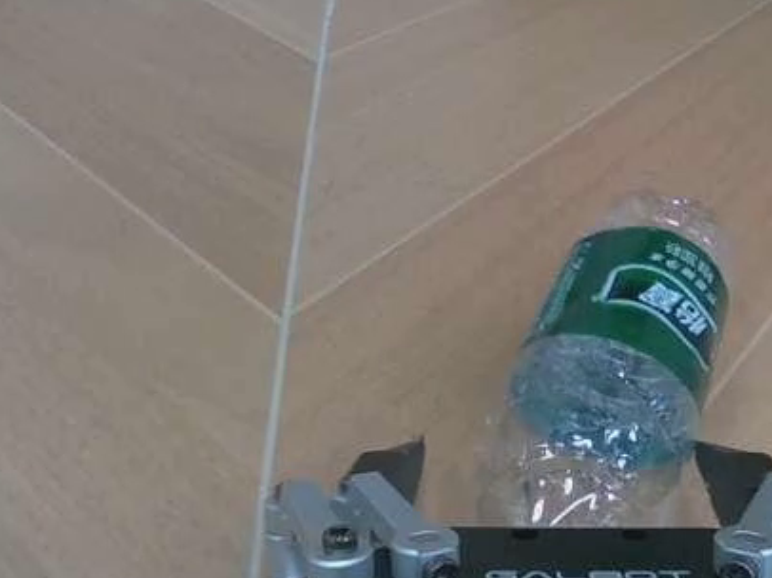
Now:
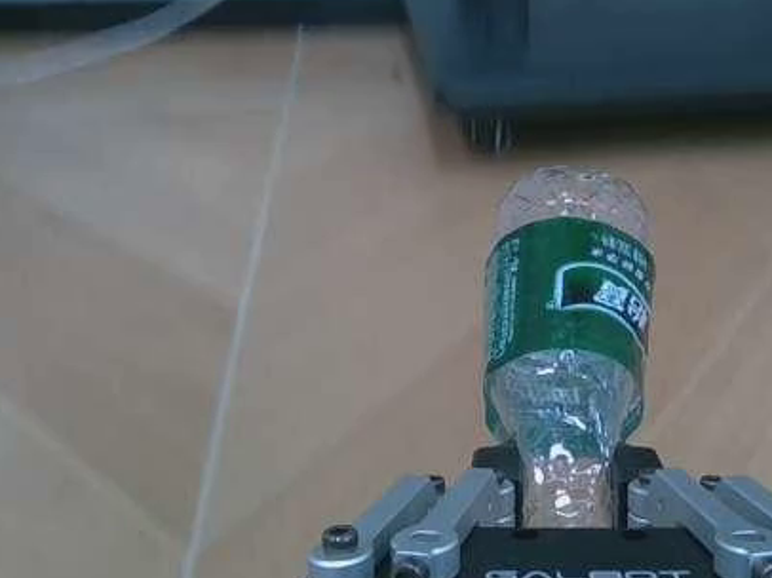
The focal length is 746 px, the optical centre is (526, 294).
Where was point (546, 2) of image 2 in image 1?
out of view
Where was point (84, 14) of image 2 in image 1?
out of view
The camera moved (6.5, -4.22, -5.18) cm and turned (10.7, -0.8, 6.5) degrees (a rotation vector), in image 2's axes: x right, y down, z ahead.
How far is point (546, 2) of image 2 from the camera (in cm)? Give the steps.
In image 1: out of view, so can't triangulate
Depth: about 74.7 cm
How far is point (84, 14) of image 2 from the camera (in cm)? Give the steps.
In image 1: out of view, so can't triangulate
Depth: about 90.6 cm
